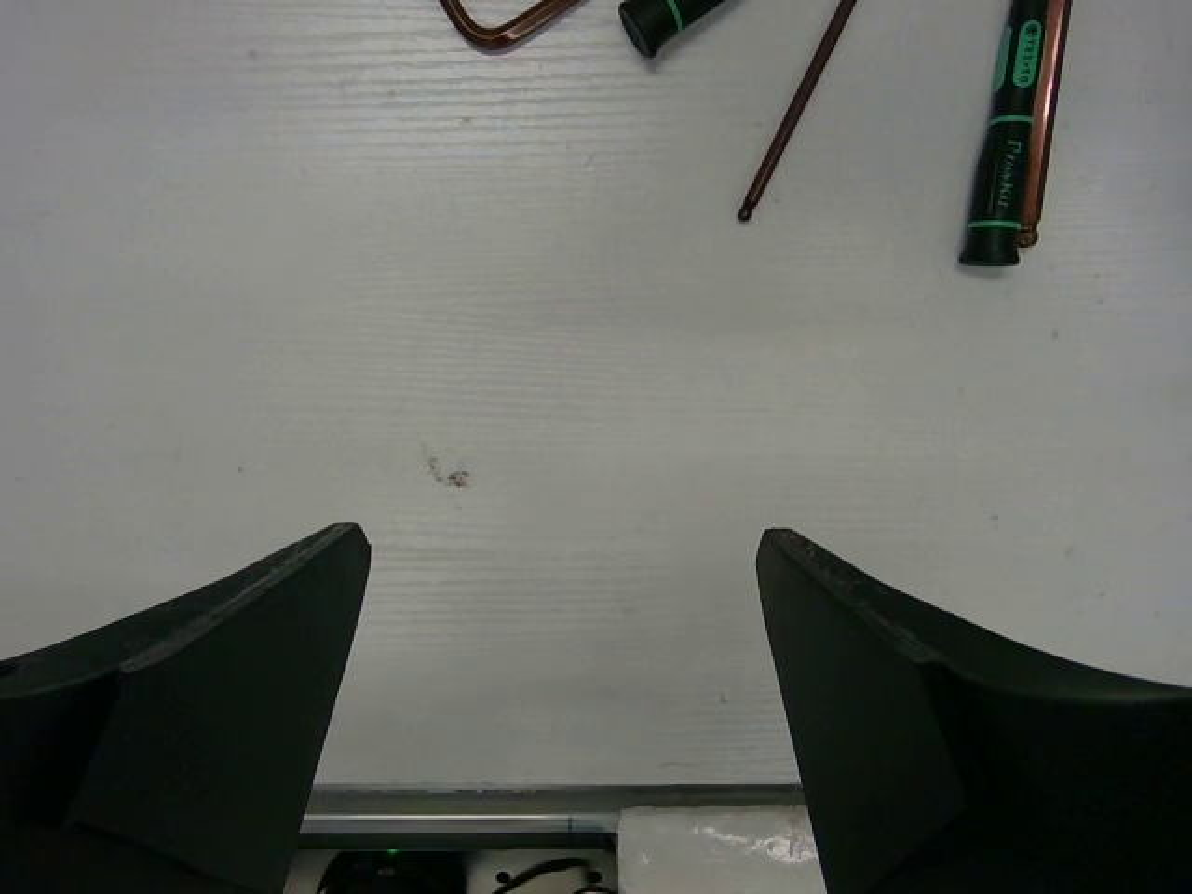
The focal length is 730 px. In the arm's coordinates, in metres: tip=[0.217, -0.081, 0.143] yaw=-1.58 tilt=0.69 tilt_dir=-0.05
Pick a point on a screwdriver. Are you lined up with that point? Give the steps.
Screwdriver: pixel (1006, 140)
Where the gripper would land if lowered straight down: (562, 437)
Error right in the picture ≈ 0.151 m
Error up in the picture ≈ 0.105 m
Picture right, in the arm's axes = (cos(yaw), sin(yaw)) = (cos(-1.58), sin(-1.58)) = (-0.009, -1.000)
Picture up, in the arm's axes = (-sin(yaw), cos(yaw)) = (1.000, -0.009)
Move = error right × picture right + error up × picture up = 0.151 × (-0.009, -1.000) + 0.105 × (1.000, -0.009) = (0.104, -0.152) m
Target = tip + move = (0.217, -0.081) + (0.104, -0.152) = (0.321, -0.233) m
Distance to move = √(0.104² + (-0.152)²) = 0.184 m
Lined up (within 0.02 m)? 0.184 ≥ 0.02, so no
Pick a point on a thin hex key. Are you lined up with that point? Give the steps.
Thin hex key: pixel (794, 116)
Where the gripper would land if lowered straight down: (562, 437)
Error right in the picture ≈ 0.080 m
Error up in the picture ≈ 0.114 m
Picture right, in the arm's axes = (cos(yaw), sin(yaw)) = (cos(-1.58), sin(-1.58)) = (-0.009, -1.000)
Picture up, in the arm's axes = (-sin(yaw), cos(yaw)) = (1.000, -0.009)
Move = error right × picture right + error up × picture up = 0.080 × (-0.009, -1.000) + 0.114 × (1.000, -0.009) = (0.113, -0.081) m
Target = tip + move = (0.217, -0.081) + (0.113, -0.081) = (0.330, -0.162) m
Distance to move = √(0.113² + (-0.081)²) = 0.139 m
Lined up (within 0.02 m)? 0.139 ≥ 0.02, so no
